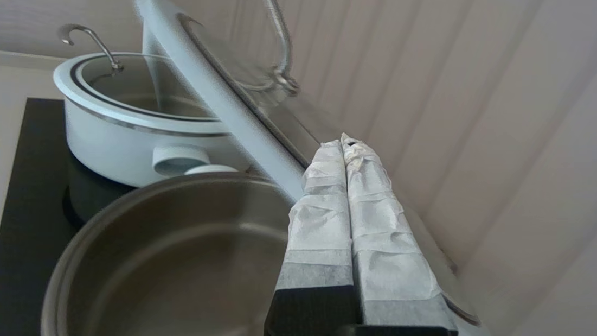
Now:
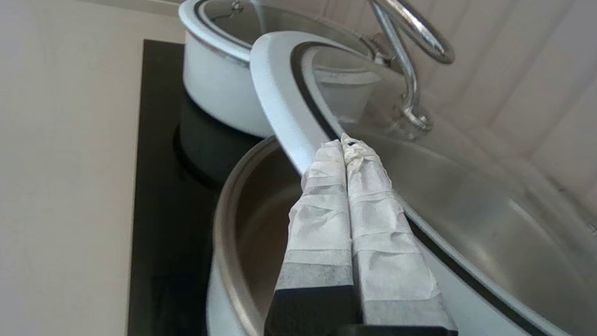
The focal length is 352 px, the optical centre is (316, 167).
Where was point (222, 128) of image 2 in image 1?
[106, 185]
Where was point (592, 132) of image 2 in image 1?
[424, 163]
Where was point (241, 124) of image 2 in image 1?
[125, 178]
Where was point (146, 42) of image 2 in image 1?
[29, 100]
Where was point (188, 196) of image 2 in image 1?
[59, 258]
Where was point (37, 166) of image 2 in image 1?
out of view
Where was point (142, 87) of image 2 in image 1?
[19, 149]
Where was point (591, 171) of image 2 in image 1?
[427, 195]
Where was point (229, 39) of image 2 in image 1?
[107, 101]
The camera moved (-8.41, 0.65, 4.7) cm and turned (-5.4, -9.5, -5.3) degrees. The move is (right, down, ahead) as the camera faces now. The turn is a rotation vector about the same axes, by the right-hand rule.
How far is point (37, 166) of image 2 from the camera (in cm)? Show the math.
In image 1: out of view, so can't triangulate
Estimated depth ≈ 37.6 cm
